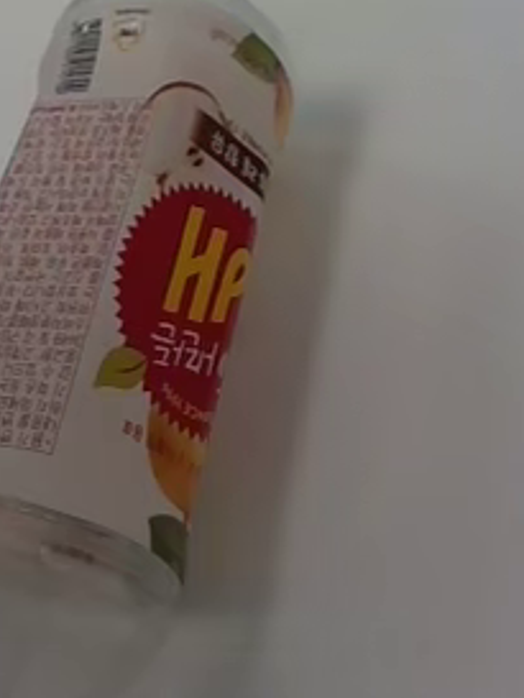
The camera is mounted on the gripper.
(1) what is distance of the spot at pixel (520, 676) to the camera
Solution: About 0.211 meters
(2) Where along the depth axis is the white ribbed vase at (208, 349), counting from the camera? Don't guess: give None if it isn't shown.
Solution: None
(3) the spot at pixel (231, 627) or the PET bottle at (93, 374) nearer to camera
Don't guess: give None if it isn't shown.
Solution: The PET bottle at (93, 374)
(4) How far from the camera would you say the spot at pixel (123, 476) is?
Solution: About 0.194 meters
